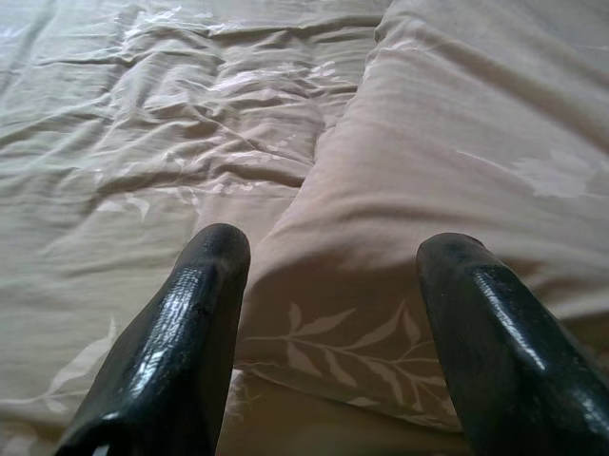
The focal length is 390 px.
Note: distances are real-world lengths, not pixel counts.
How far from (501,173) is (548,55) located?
0.200 metres

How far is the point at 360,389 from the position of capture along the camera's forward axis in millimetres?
298

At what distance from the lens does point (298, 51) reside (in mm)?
604

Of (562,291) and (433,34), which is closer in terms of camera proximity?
(562,291)

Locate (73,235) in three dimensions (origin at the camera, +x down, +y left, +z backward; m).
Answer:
(0.006, 0.235, -0.390)

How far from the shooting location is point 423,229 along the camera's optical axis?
0.266 meters

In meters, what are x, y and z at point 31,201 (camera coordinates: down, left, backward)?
(-0.030, 0.294, -0.413)

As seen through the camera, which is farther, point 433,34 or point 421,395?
point 433,34

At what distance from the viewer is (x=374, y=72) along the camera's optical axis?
0.423 metres

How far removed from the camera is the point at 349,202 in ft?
0.909

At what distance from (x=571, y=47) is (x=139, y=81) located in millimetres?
538

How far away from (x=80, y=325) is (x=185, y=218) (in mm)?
138

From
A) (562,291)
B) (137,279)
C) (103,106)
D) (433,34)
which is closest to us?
(562,291)

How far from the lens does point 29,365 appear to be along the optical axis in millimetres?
314

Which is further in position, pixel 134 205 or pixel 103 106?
pixel 103 106

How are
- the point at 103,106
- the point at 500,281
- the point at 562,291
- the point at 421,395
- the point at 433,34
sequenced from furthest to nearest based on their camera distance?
the point at 103,106 → the point at 433,34 → the point at 421,395 → the point at 562,291 → the point at 500,281

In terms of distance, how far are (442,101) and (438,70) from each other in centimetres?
5.3

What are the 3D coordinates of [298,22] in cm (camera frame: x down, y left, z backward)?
(-35.2, 1.0, -64.7)

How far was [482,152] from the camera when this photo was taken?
30.9cm

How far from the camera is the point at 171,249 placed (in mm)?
383

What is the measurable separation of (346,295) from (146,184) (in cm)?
27.4

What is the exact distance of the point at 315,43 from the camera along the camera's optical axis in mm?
617

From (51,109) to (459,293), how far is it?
0.586 meters
